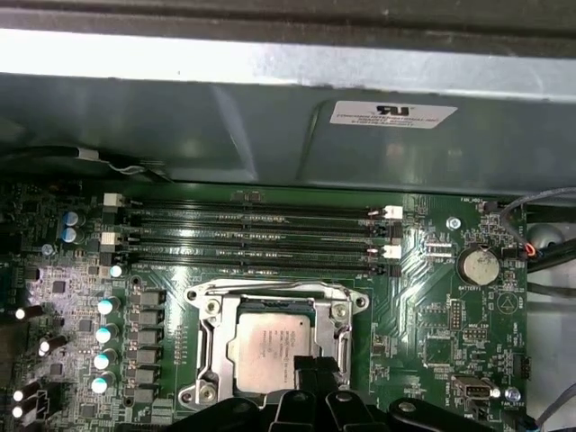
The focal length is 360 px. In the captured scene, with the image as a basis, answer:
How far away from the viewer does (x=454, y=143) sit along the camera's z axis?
0.117 metres

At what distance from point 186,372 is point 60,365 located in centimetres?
6.9

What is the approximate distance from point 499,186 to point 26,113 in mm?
208

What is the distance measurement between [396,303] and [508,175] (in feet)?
0.289

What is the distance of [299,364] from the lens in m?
0.144

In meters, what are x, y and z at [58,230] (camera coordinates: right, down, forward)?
(-0.130, 0.006, 0.200)

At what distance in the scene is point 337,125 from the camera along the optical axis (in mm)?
105

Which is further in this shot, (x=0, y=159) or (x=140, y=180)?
(x=140, y=180)

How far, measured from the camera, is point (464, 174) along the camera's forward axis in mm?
159

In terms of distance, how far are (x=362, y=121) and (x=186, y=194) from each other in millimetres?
128

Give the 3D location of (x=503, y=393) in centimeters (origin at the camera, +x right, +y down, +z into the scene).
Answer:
(12.1, 9.7, 19.8)

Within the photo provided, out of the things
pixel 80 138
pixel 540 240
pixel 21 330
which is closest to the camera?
pixel 80 138

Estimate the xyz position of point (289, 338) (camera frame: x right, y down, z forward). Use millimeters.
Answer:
(1, 63, 190)

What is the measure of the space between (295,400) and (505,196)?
162 millimetres

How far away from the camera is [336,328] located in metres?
0.193

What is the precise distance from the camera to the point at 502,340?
7.88 inches

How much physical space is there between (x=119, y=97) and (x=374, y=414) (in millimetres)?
116

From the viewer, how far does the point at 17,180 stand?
0.660 feet

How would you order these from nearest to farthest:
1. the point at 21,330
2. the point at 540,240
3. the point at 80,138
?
the point at 80,138 < the point at 21,330 < the point at 540,240

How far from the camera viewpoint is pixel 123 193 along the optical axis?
201 millimetres

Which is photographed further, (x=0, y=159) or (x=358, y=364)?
(x=358, y=364)

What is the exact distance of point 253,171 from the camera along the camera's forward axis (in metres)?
0.177
